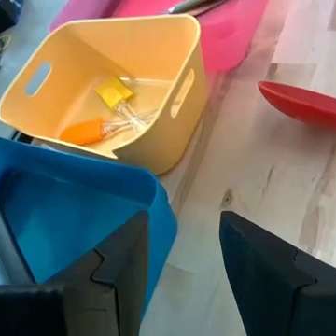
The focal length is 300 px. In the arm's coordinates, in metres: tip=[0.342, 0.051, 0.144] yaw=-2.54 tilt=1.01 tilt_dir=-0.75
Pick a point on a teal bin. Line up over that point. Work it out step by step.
Teal bin: at (91, 201)
Spot straight below the gripper: (237, 304)
Offset right in the picture ~ -0.132 m
Offset up in the picture ~ 0.109 m
Picture right, in the arm's axes = (cos(yaw), sin(yaw)) = (cos(-2.54), sin(-2.54)) = (-0.824, -0.566)
Picture up, in the arm's axes = (-sin(yaw), cos(yaw)) = (0.566, -0.824)
Move = offset right * picture right + offset up * picture up = -0.132 * (-0.824, -0.566) + 0.109 * (0.566, -0.824) = (0.170, -0.015) m
Target = tip + move = (0.342, 0.051) + (0.170, -0.015) = (0.512, 0.036) m
Length of the move = sqrt(0.170**2 + (-0.015)**2) = 0.171 m
Already lined up (within 0.02 m)? 0.171 >= 0.02, so no
